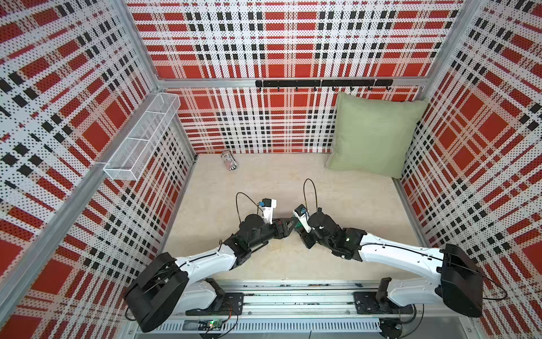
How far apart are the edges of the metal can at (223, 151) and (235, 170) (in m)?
0.156
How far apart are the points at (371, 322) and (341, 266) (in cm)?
20.1
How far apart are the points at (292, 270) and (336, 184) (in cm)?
49.7
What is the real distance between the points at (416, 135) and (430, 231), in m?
0.462
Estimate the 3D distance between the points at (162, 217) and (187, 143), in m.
0.430
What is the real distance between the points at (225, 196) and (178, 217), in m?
0.239
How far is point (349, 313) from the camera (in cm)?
73.0
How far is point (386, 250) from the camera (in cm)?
51.1
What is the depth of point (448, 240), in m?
0.841
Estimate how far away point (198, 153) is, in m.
1.274
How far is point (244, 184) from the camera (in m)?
1.100
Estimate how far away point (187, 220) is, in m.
0.977
